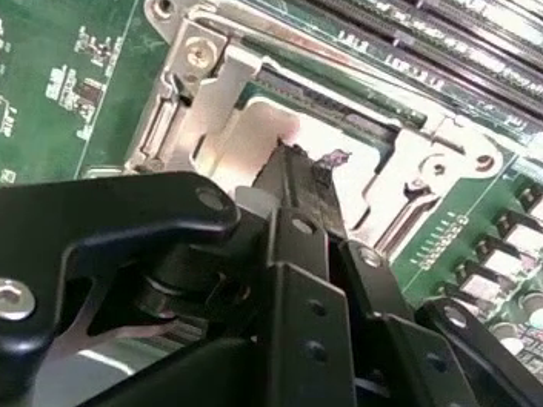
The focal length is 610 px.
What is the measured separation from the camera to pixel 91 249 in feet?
0.289

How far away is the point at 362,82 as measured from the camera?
6.15 inches

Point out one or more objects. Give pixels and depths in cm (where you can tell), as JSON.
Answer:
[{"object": "bent wire lever", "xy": [316, 45]}, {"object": "cpu cover", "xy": [216, 115], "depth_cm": 15.8}]

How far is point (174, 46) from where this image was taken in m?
0.150

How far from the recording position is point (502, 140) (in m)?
0.160

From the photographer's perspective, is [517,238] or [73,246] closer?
[73,246]

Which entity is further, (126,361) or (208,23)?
(126,361)

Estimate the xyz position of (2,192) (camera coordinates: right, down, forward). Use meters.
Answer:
(-0.039, -0.002, 0.087)

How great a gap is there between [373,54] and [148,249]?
81 millimetres

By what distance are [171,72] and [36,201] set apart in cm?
7.3

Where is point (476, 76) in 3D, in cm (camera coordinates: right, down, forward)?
(5.1, -3.2, 15.4)

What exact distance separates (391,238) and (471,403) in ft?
0.310

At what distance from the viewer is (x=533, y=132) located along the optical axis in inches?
6.45

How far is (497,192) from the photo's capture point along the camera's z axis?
17.4 cm

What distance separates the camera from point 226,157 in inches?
6.50

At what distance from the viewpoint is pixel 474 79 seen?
0.155 metres

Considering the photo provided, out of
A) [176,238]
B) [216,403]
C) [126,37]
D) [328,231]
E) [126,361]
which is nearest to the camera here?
[216,403]

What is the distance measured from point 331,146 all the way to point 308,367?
0.092m
